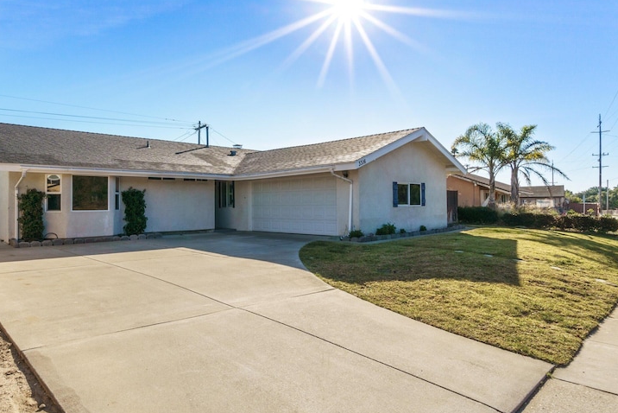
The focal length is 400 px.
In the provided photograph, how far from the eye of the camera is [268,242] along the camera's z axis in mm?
12818

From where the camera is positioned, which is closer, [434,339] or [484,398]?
[484,398]

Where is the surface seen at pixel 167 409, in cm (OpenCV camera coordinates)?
(-103, 146, 284)

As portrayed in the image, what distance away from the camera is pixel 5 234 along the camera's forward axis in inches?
497

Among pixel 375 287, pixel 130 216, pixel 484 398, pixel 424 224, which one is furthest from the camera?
pixel 424 224

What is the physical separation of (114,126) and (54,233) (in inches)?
853

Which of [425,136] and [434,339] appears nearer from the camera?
[434,339]

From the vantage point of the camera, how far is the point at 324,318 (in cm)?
516

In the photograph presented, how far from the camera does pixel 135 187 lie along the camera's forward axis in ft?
47.0

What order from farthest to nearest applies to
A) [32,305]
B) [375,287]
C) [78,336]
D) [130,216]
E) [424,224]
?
[424,224], [130,216], [375,287], [32,305], [78,336]

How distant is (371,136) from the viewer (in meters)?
16.0

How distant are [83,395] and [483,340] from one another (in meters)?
4.04

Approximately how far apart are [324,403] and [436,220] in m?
15.7

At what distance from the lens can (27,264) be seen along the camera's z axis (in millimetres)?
8503

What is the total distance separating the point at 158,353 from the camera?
150 inches

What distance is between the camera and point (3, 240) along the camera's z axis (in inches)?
506

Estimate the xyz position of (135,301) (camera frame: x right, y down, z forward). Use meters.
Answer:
(-2.49, 1.37, 5.60)

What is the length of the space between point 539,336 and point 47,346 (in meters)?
5.39

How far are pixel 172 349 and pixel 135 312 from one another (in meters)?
1.49

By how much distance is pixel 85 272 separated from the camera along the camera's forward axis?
25.1 feet

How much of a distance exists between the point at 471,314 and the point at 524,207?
67.3 ft

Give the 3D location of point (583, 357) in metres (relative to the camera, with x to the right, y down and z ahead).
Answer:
(2.86, 1.58, 4.44)

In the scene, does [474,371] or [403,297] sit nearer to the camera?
[474,371]
